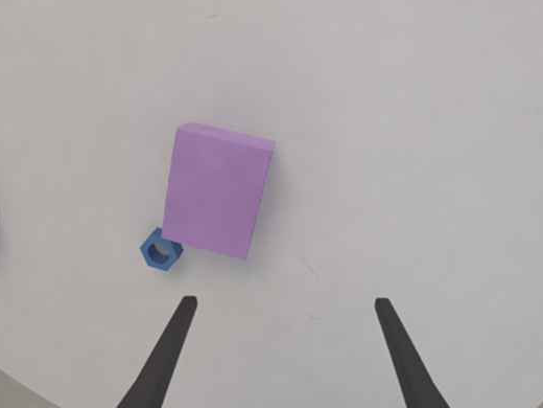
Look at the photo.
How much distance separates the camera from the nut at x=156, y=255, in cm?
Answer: 23.1 cm.
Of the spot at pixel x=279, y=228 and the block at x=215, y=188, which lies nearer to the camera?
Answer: The block at x=215, y=188.
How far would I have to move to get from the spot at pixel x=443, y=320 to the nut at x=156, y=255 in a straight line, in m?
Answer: 0.237 m.
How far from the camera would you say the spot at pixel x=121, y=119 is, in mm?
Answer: 204 mm.
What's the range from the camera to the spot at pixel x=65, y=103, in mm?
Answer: 202 mm.
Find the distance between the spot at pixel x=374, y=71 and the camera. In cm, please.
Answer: 18.5 cm.
